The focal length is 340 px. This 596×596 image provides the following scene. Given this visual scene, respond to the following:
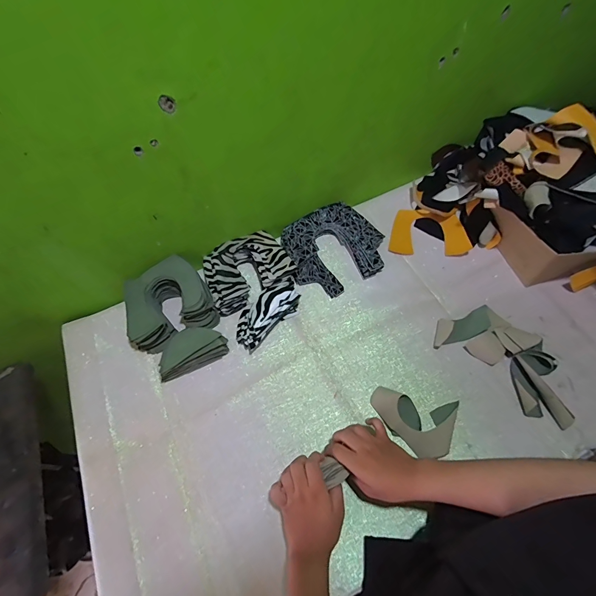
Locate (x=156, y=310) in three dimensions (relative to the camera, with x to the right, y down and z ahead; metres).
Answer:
(-0.265, 0.023, 0.633)

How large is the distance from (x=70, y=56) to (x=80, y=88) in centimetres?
3.1

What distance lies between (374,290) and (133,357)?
1.576 ft

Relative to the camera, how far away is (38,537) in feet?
1.698

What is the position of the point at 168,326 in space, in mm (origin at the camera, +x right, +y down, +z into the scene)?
(-247, 54, 645)

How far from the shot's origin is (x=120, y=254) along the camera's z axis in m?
0.606

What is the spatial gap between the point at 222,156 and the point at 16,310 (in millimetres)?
461

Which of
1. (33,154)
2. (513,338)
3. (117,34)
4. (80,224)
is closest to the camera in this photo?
(117,34)

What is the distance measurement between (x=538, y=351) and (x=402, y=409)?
0.845ft

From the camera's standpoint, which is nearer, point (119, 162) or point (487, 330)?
point (119, 162)

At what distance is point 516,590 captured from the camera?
207 millimetres

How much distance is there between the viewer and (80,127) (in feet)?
1.397

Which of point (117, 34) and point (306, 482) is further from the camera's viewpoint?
point (306, 482)

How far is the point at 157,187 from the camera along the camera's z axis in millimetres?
535

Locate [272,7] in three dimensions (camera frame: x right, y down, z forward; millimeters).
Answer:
(-32, -367, 426)

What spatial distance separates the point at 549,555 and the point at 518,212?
535 mm

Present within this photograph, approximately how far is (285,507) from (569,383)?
505 mm

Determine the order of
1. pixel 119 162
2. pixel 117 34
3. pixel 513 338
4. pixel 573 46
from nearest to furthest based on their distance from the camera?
pixel 117 34 < pixel 119 162 < pixel 513 338 < pixel 573 46

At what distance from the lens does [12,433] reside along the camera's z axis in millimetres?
586

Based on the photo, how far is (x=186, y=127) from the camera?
0.476 meters

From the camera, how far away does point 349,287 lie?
688 mm

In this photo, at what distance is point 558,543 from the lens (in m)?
0.220

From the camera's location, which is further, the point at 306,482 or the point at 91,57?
the point at 306,482
